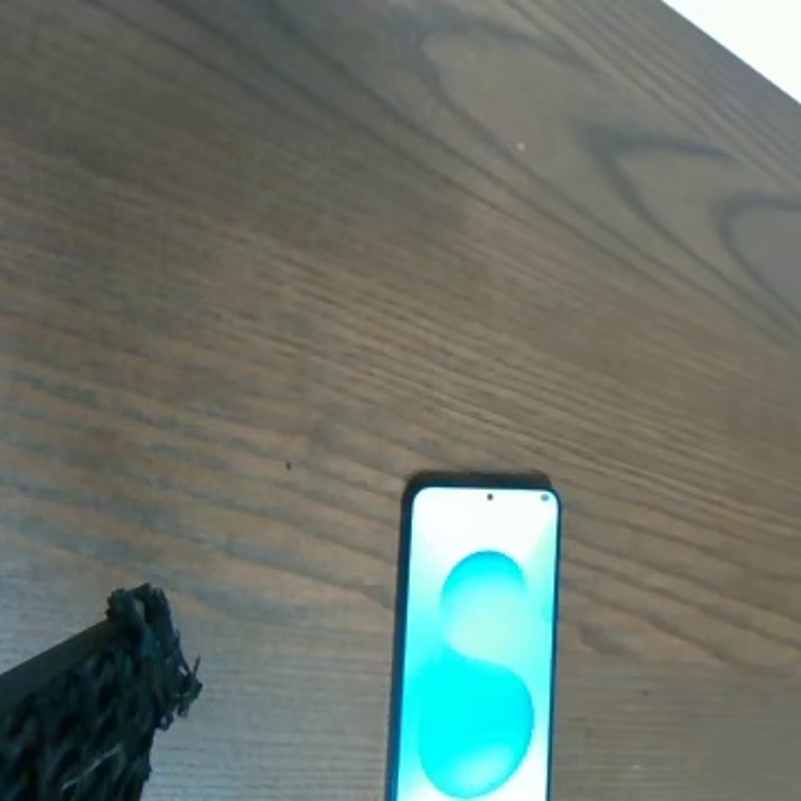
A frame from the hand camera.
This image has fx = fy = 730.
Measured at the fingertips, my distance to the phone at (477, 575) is 21.3cm.
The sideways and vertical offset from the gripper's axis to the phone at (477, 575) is 1.4cm left and 12.7cm down.
